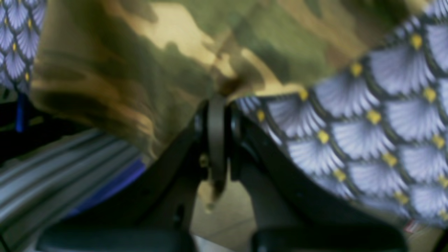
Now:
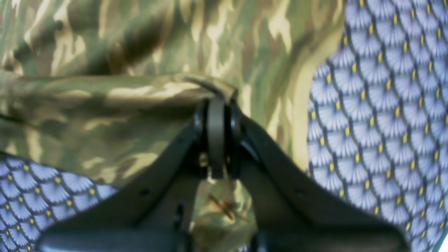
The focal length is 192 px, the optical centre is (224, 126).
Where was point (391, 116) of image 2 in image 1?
out of view
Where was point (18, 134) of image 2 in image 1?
out of view
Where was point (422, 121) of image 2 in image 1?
out of view
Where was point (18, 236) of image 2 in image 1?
out of view
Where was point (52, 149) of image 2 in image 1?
out of view
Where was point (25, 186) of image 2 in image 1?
out of view
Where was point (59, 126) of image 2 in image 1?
out of view
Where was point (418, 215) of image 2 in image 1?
out of view
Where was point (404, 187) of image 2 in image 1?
out of view
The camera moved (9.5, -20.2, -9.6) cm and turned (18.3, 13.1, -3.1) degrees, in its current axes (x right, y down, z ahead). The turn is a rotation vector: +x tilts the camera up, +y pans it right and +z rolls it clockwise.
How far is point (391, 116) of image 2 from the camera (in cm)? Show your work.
Same point in image 1: out of view, so can't triangulate
Depth by eye ≈ 19.8 cm
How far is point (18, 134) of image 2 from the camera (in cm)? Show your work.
Same point in image 1: out of view, so can't triangulate
Depth by eye ≈ 18.9 cm
